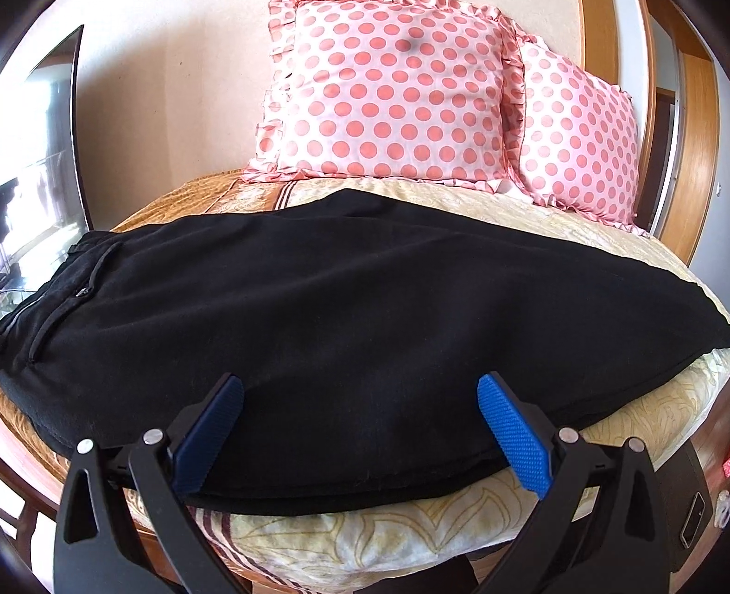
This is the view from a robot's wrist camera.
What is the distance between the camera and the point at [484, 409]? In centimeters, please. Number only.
10.2
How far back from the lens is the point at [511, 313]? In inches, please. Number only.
6.1
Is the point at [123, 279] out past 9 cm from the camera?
yep
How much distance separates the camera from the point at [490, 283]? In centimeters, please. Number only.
17.6
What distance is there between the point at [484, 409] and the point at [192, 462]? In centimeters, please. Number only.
10.6
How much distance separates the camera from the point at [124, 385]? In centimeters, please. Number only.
9.3
